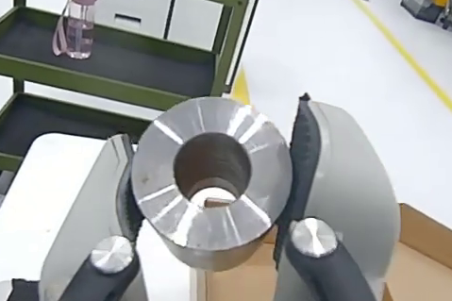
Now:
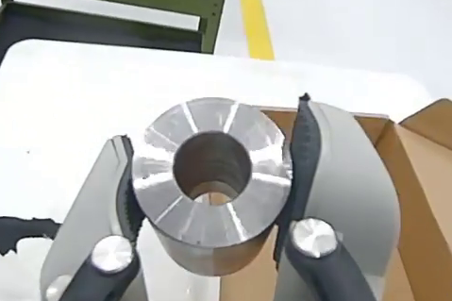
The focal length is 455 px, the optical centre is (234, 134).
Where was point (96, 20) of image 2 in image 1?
[100, 115]
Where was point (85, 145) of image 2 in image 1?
hidden
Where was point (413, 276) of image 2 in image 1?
out of view
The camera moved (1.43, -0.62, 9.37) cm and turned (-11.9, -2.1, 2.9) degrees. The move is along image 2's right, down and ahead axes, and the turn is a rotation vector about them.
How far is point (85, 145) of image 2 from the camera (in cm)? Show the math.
Same point in image 1: hidden, so can't triangulate
Depth by eye ≈ 50.3 cm
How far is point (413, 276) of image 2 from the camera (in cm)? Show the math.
Same point in image 1: out of view, so can't triangulate
Depth by eye ≈ 43.2 cm
